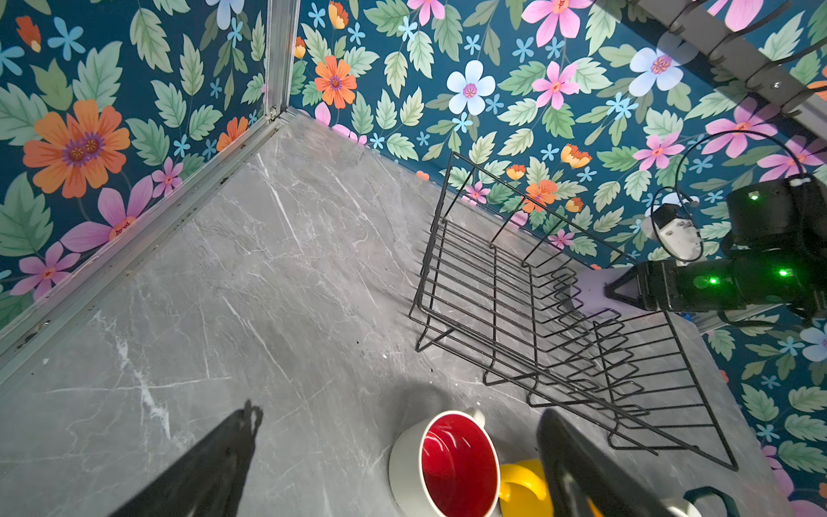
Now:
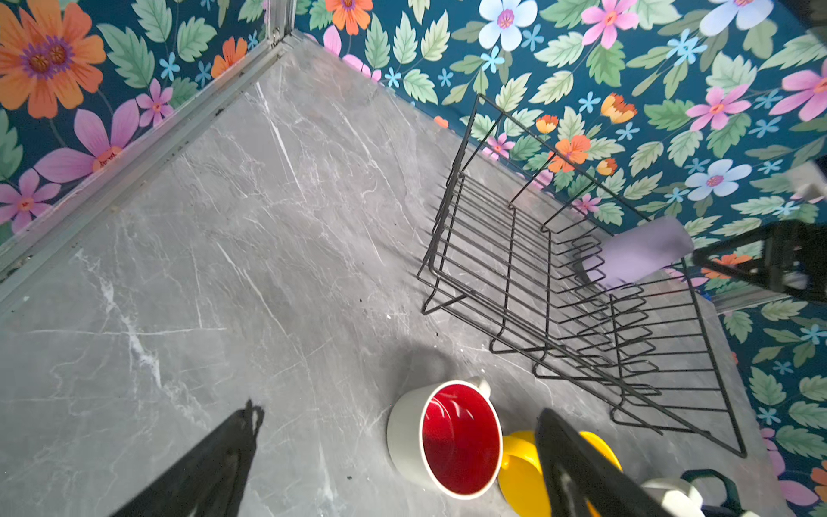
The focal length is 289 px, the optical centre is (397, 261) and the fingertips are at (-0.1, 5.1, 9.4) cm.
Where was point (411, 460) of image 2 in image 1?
[414, 496]
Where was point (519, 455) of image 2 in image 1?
[517, 482]
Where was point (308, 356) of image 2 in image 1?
[310, 399]
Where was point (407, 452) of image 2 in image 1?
[409, 488]
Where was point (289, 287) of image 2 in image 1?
[290, 334]
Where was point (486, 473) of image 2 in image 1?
[486, 502]
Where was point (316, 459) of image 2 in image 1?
[321, 503]
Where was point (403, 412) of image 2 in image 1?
[403, 448]
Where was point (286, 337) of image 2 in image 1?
[288, 382]
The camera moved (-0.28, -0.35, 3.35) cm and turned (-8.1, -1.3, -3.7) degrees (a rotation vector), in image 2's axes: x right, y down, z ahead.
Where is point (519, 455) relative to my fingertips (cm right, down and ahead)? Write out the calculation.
Same point in image 1: (517, 482)
Lens distortion: small
Without the rotation = (517, 482) rotated by (8.1, 1.3, 3.7) degrees = (501, 431)
Disparity in y = 431 - 455 = -24 px
Pixels from centre = 431 - 261 = 170 px
Depth = (focal length * move down - pixels from centre * move ahead) / disparity = (289 * (-0.35) - 170 * 3.35) / (-24) = (-101.15 - 569.5) / (-24) = -670.65 / (-24) = 27.9 cm
Right of the camera ≈ 11.9 cm
Down from the camera ≈ 17.5 cm
From the fingertips = (right, down, depth) - fingertips = (11.9, 17.5, 27.9) - (-0.1, 5.1, 9.4) = (12.0, 12.4, 18.5) cm
Between the fingers? no
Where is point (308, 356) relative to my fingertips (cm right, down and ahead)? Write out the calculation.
Same point in image 1: (310, 399)
Lens distortion: small, but non-square pixels can throw off triangulation
Estimated depth ≈ 30.3 cm
Right of the camera ≈ -9.2 cm
Down from the camera ≈ 9.2 cm
From the fingertips = (right, down, depth) - fingertips = (-9.2, 9.2, 30.3) - (-0.1, 5.1, 9.4) = (-9.1, 4.1, 20.9) cm
Between the fingers? no
